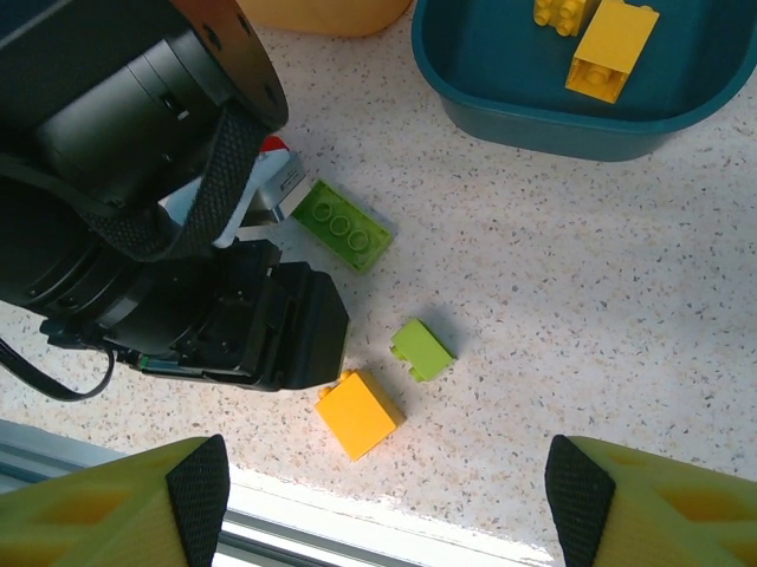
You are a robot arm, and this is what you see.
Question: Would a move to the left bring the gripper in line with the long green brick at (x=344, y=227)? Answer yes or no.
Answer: Yes.

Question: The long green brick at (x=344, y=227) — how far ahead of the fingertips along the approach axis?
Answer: Approx. 21.7 cm.

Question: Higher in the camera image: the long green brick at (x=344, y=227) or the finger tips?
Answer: The long green brick at (x=344, y=227).

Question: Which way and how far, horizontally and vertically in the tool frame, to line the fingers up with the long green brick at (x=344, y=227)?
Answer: Left by 2.5 cm, down by 2.5 cm.

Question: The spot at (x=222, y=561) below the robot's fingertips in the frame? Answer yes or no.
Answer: Yes.

